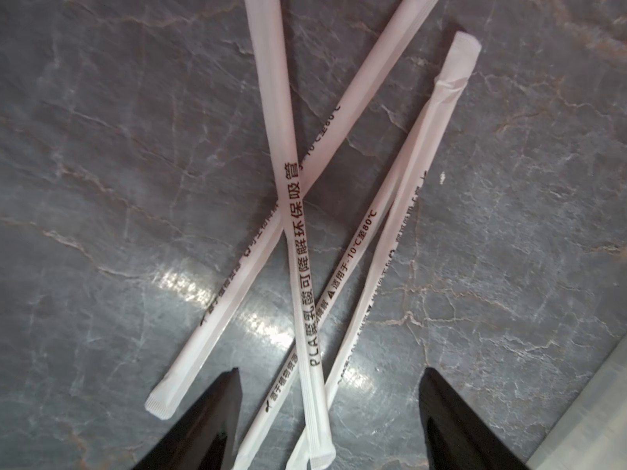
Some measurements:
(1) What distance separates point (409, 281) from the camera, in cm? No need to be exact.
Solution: 14
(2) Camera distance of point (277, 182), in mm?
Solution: 115
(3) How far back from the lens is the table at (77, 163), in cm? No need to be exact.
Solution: 11
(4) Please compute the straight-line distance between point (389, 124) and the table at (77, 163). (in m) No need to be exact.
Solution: 0.13
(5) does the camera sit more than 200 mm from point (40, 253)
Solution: No.
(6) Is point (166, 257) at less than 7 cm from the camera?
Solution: No.
